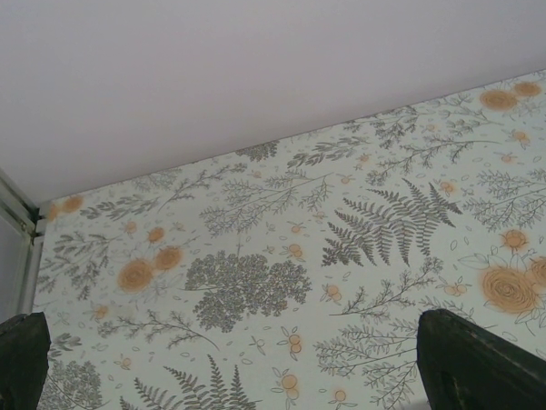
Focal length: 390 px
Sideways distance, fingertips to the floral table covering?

right: 0.8 inches

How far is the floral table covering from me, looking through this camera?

about 16.3 inches

